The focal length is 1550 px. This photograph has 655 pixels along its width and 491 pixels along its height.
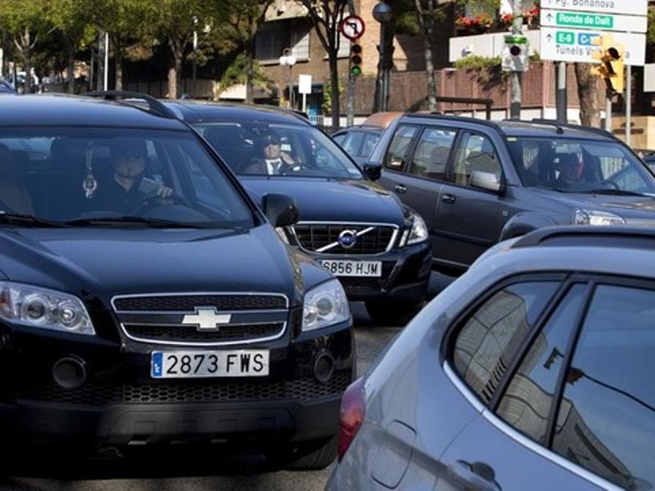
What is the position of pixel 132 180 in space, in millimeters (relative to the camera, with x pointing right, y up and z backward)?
(-984, 329, -7813)

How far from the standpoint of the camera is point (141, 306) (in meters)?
6.45

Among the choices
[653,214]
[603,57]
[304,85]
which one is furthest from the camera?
[304,85]

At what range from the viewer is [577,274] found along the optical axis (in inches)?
132

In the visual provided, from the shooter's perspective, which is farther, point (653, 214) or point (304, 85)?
point (304, 85)

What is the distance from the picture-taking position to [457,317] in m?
3.80

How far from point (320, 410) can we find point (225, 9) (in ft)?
161

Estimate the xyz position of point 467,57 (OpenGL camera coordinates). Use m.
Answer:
(4.87, 6.55, -53.89)

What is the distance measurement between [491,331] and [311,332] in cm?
319

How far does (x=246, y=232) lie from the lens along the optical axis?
751cm

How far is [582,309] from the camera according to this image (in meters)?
3.30

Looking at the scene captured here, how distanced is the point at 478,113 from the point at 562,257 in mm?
46829

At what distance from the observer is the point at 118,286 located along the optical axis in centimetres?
650

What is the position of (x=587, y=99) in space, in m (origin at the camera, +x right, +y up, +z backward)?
(5.02, 2.83, -29.89)

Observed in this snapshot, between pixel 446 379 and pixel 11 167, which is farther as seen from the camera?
pixel 11 167

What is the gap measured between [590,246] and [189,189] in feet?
15.5

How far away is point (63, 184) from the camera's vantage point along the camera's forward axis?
764 centimetres

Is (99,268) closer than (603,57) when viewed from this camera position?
Yes

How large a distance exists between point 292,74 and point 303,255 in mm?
61757

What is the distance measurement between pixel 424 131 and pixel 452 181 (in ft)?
3.13

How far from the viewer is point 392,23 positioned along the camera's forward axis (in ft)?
178

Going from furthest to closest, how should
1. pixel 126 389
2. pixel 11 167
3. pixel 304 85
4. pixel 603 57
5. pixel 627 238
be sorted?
pixel 304 85 → pixel 603 57 → pixel 11 167 → pixel 126 389 → pixel 627 238

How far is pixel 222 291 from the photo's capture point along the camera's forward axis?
259 inches
